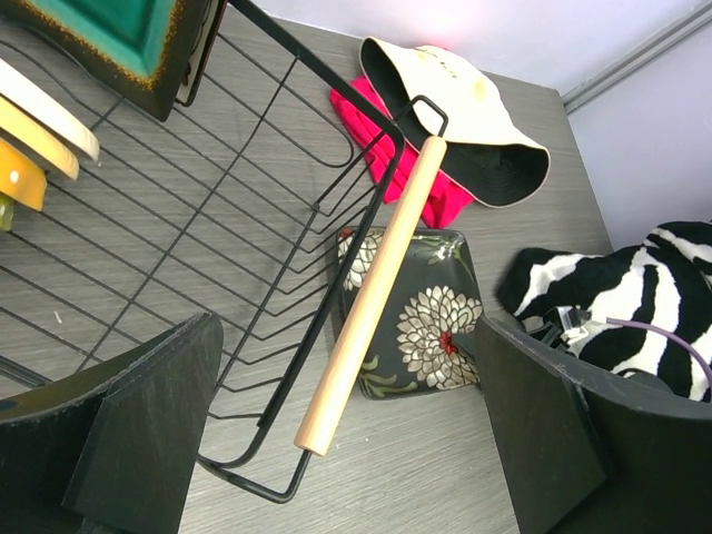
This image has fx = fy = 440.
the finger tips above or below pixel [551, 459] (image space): Above.
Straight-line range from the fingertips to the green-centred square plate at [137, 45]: 0.36 m.
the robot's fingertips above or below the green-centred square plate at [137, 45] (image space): Below.
